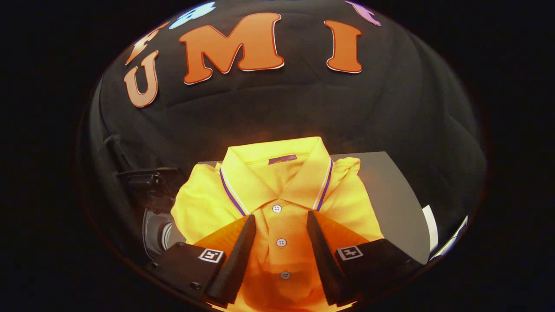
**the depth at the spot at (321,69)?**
About 41.7 cm.

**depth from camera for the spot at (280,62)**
It's roughly 38.9 cm from the lens.

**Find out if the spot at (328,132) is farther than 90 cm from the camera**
no

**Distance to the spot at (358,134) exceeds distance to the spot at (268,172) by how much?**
Just about 46.1 cm.

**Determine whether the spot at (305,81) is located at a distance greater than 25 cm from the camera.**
yes

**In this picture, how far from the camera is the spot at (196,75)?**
36.2 cm or so.

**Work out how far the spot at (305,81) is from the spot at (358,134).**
It comes to 42.5 cm.

